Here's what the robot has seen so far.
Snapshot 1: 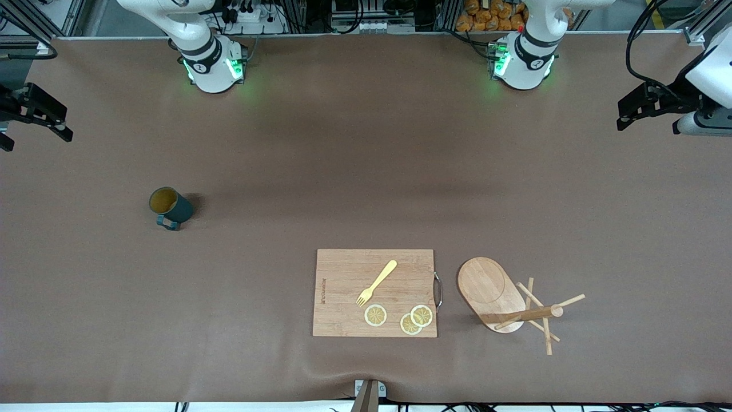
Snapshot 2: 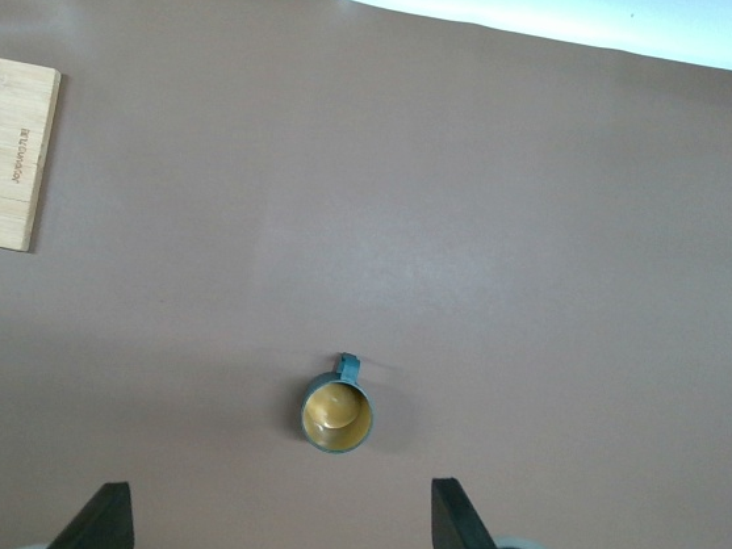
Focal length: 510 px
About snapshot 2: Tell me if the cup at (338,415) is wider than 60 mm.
Yep
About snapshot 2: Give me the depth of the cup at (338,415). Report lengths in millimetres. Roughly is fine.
The photo places the cup at (338,415) at a depth of 654 mm.
